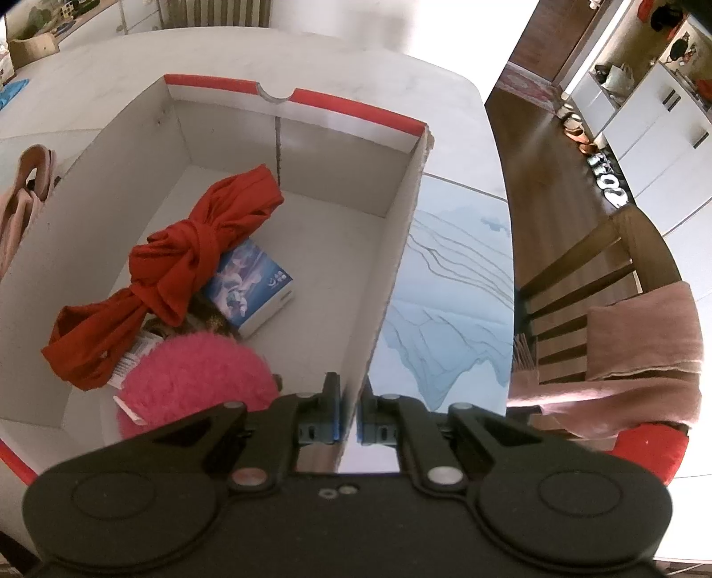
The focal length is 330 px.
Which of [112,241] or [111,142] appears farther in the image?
[112,241]

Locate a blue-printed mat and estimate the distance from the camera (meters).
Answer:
(450, 285), 0.260 meters

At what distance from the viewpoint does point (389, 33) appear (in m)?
0.898

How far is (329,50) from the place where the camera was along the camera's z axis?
0.336 metres

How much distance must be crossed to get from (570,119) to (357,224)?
2663 mm

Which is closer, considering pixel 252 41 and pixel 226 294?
pixel 226 294

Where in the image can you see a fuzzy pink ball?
[196,383]

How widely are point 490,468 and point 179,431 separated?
0.073 m

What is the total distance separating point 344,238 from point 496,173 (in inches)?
7.96

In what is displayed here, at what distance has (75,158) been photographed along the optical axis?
22.9 centimetres

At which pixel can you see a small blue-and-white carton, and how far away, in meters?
(254, 289), 0.193 meters

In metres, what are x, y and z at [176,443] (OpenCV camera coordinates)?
(-0.041, 0.033, 0.069)

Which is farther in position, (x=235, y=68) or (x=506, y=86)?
(x=506, y=86)

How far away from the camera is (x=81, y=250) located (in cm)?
14.9

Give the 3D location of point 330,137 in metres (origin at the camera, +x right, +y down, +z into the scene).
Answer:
(-0.010, -0.115, 0.206)

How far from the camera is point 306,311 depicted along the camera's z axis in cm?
22.1

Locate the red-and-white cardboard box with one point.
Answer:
(392, 249)

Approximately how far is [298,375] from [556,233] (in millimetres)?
1685

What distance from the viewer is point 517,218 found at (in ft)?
4.632

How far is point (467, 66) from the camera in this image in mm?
980

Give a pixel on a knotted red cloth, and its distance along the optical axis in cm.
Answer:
(178,271), 15.9 cm

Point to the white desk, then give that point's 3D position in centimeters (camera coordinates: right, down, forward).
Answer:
[338, 58], at (-0.8, -30.6, 32.7)

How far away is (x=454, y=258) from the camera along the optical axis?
270mm
